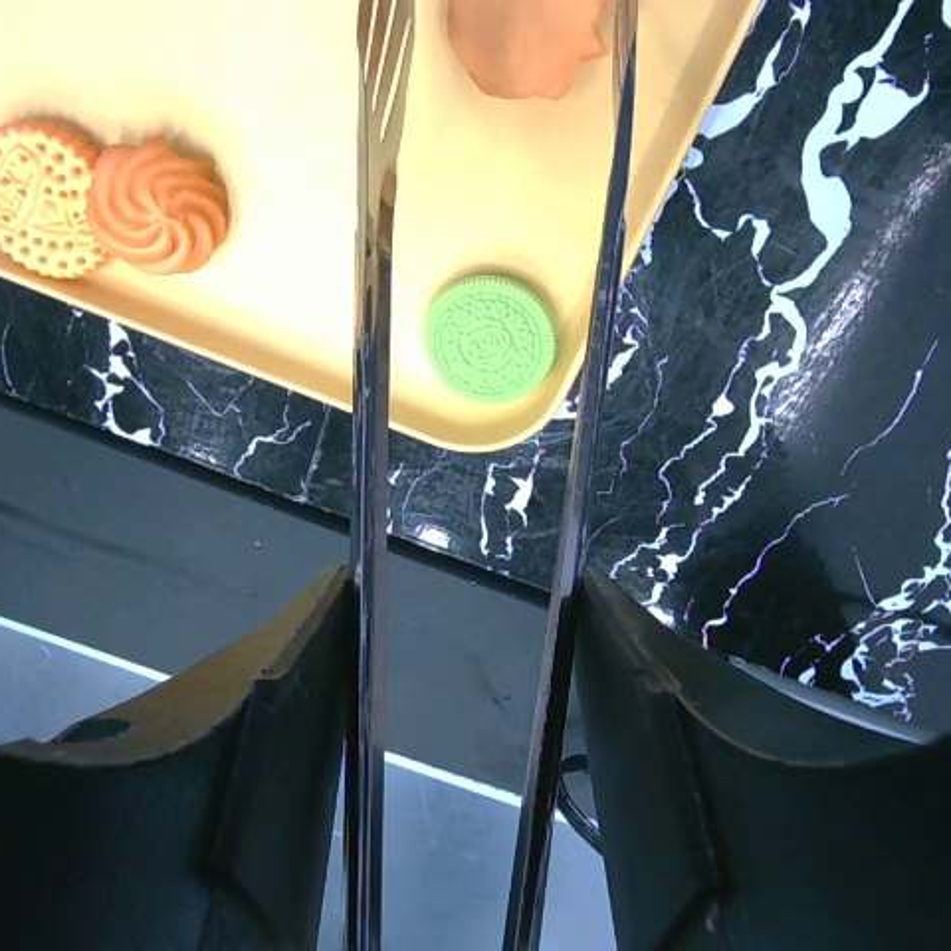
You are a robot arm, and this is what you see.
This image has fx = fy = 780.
Q1. If the camera's axes are x right, y down, z forward, what are the coordinates of the orange cookie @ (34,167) relative to the camera, in inches?
A1. (-5.3, -3.9, 9.4)

